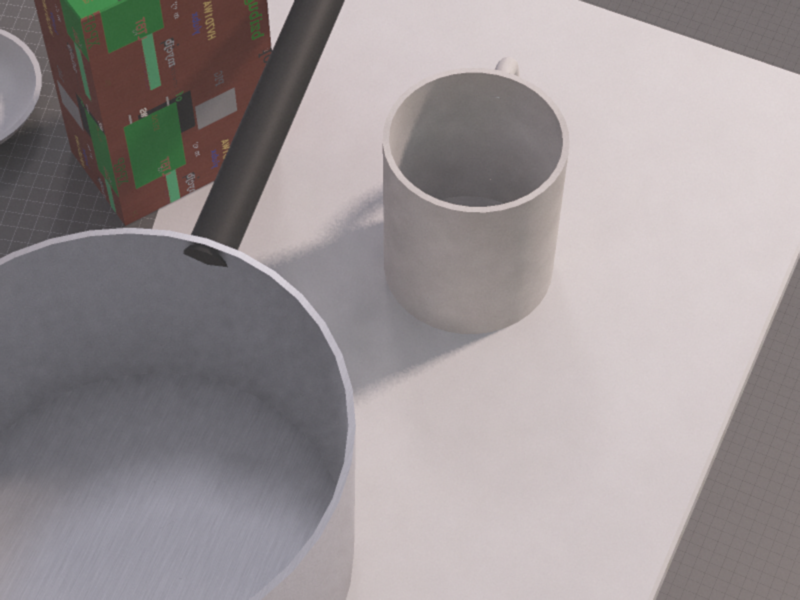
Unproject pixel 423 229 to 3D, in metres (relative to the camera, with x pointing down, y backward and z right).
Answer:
(-0.033, -0.797, 0.011)

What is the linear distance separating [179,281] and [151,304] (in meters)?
0.03

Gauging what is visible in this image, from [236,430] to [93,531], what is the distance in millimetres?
83

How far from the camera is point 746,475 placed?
5.266ft

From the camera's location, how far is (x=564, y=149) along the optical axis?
31.27 inches

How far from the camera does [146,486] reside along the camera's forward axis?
2.636ft

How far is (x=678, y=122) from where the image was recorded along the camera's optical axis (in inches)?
36.80

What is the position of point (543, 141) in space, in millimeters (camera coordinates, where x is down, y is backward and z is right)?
(-77, -833, 70)

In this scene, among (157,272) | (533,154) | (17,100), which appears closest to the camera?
(157,272)

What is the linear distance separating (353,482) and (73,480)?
16.0 centimetres

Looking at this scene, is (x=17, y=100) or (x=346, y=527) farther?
(x=17, y=100)

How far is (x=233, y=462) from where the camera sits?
811 mm

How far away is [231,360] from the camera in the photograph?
0.81m

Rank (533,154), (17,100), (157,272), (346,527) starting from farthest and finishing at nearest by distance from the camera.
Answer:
(17,100), (533,154), (157,272), (346,527)

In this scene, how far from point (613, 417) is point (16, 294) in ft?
0.95

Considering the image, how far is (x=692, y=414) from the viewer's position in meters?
0.83

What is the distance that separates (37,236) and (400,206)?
0.21m

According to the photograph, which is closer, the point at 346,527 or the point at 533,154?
the point at 346,527

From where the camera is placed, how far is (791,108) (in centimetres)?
94.0

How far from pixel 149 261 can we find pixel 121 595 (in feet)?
0.50

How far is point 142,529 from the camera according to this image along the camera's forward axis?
0.79 metres

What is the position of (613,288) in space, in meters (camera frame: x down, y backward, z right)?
(-0.006, -0.873, 0.109)

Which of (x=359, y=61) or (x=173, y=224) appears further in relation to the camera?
(x=359, y=61)
